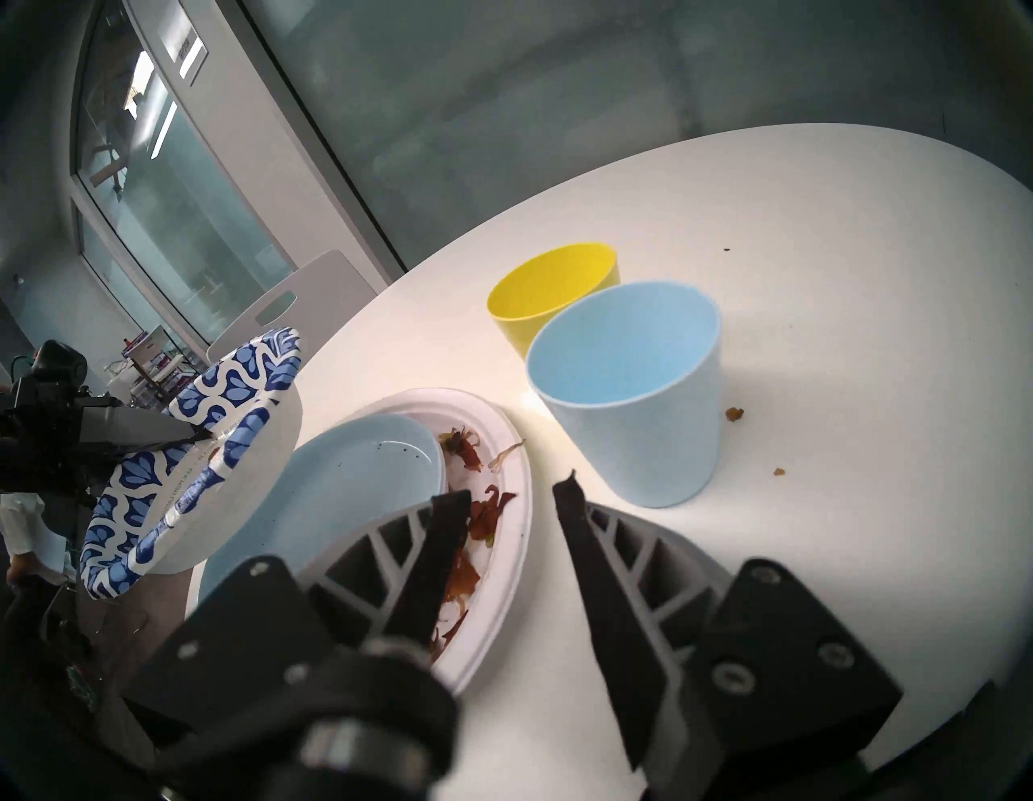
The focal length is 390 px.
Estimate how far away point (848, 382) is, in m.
0.178
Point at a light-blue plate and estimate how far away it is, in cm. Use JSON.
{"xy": [374, 465], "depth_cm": 27.1}
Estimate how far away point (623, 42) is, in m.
0.571
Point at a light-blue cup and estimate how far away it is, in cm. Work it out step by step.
Position in the image: (626, 365)
Edge pixels: (623, 284), (623, 498)
Apparent size = 498 - 284 = 214 px
Physical size ~ 9.8 cm
Depth = focal length * physical size / apparent size = 390 * 9.8 / 214 = 17.9 cm
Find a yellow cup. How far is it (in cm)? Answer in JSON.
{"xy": [568, 273], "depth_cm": 24.0}
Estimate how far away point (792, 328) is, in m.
0.222
